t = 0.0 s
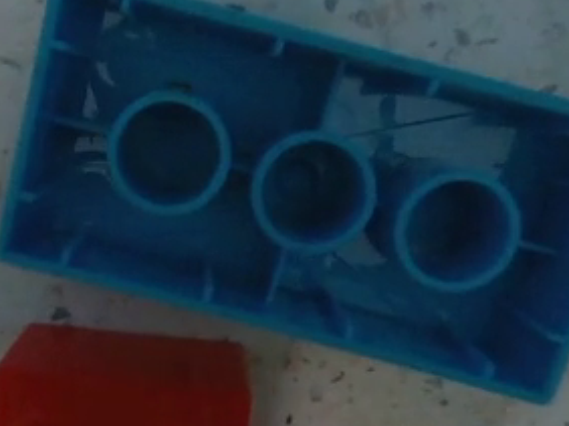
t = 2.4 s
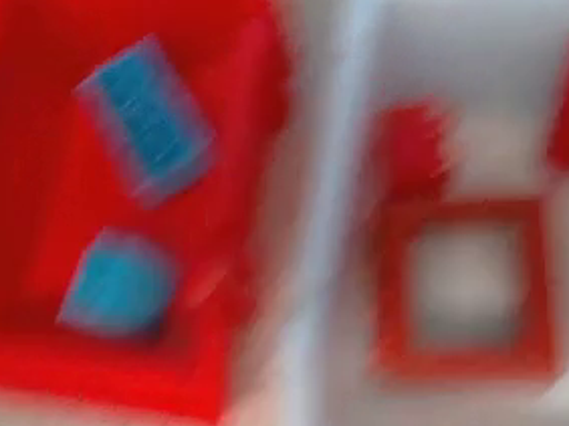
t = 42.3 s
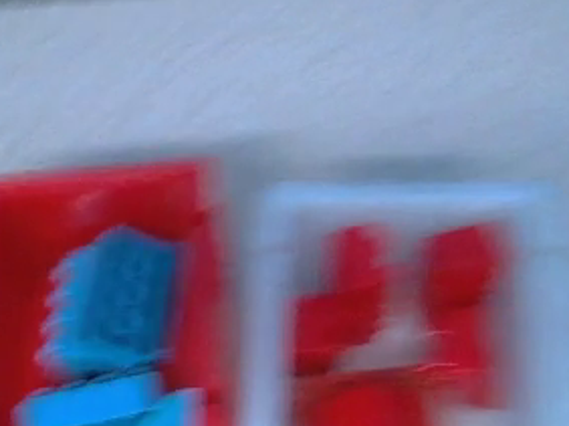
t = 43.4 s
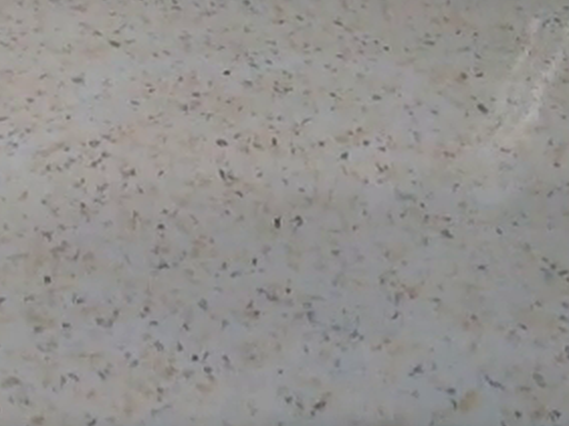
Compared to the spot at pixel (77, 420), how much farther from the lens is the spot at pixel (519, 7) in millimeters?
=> About 178 millimetres
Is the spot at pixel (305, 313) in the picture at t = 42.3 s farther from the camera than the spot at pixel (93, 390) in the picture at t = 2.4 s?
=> Yes
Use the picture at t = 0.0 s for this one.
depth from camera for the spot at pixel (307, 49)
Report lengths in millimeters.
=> About 87 millimetres
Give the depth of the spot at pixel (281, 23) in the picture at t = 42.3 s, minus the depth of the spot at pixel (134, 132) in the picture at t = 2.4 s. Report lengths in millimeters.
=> 204 millimetres
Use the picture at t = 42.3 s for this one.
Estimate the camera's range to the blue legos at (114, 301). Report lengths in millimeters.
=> About 377 millimetres
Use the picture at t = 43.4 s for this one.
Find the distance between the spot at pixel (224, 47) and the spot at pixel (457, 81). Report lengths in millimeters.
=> About 88 millimetres
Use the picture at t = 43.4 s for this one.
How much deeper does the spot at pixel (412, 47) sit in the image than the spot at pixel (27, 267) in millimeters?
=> About 112 millimetres
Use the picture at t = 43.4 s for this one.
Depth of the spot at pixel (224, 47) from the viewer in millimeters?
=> About 309 millimetres
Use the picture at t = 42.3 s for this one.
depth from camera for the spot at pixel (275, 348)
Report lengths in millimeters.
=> About 325 millimetres
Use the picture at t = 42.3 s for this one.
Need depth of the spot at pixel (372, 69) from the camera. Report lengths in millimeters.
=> About 515 millimetres
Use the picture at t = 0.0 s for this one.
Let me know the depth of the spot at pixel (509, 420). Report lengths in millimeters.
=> About 117 millimetres
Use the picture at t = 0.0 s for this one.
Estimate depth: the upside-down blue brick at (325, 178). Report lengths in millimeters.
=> About 100 millimetres
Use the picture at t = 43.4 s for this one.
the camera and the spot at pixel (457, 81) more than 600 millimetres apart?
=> No
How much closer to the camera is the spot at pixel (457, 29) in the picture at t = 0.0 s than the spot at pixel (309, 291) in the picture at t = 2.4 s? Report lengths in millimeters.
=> 133 millimetres
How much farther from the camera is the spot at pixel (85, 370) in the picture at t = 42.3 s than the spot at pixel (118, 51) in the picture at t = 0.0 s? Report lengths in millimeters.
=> 271 millimetres
